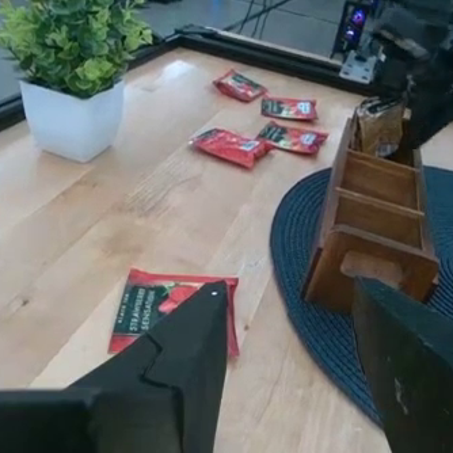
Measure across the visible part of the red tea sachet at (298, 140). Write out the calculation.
Actual size ≈ 7.2 cm
Opposite edges: (261, 132), (321, 145)
Size in pixels = √((321 − 261)² + (145 − 132)²) = 61 px
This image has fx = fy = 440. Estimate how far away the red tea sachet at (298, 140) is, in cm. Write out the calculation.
Distance from the camera = focal length × actual size / size in pixels = 440 × 7.2 / 61 = 51.9 cm
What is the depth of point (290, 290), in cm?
31.8
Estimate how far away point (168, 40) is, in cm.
72.4
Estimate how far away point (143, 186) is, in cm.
39.6
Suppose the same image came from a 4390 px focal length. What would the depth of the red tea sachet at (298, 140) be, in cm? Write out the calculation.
Distance from the camera = focal length × actual size / size in pixels = 4390 × 7.2 / 61 = 518.2 cm
